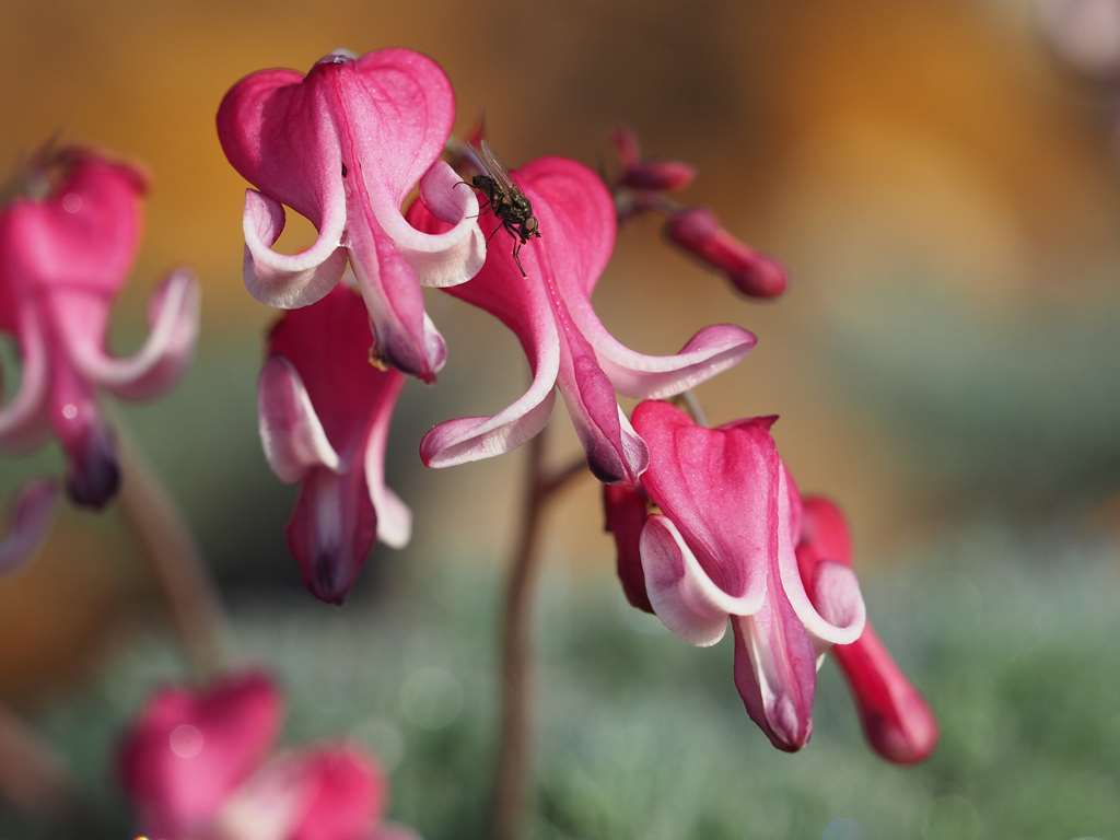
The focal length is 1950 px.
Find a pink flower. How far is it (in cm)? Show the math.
Position in the image: (568, 333)
Edges: (538, 161), (598, 477)
Span in the image = √((598 - 538)² + (477 - 161)²) = 322 px
True span ≈ 1.9 cm
Distance from the camera = focal length × true span / span in the image = 1950 × 1.9 / 322 = 11.5 cm
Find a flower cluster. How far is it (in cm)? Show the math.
Position in the image: (755, 575)
Edges: (634, 415), (906, 760)
Span in the image = √((906 - 634)² + (760 - 415)²) = 439 px
True span ≈ 2.6 cm
Distance from the camera = focal length × true span / span in the image = 1950 × 2.6 / 439 = 11.5 cm
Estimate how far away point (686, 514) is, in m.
0.116
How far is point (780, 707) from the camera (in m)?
0.111
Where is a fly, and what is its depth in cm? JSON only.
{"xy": [506, 201], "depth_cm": 11.7}
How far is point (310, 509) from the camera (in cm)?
12.3
